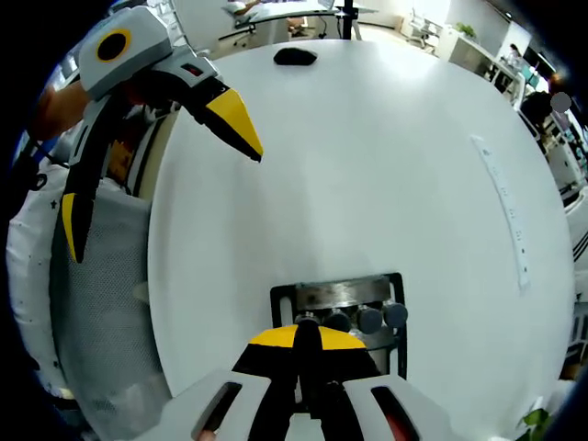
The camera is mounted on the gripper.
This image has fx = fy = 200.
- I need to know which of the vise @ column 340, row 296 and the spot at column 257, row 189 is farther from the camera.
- the spot at column 257, row 189
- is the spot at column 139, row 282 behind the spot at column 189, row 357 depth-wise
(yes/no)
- yes
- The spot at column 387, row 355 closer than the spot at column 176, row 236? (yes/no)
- yes
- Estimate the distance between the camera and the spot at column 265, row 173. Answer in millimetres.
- about 230 millimeters
